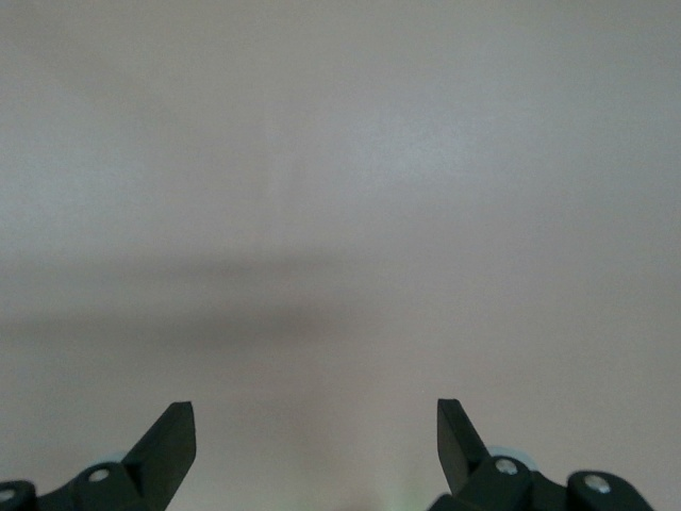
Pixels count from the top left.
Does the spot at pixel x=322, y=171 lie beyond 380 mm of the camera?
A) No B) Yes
B)
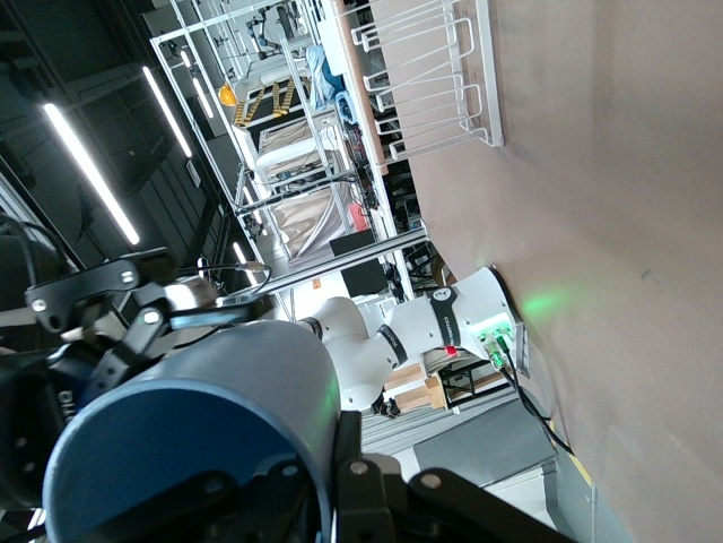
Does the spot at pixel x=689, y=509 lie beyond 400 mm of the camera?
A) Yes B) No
A)
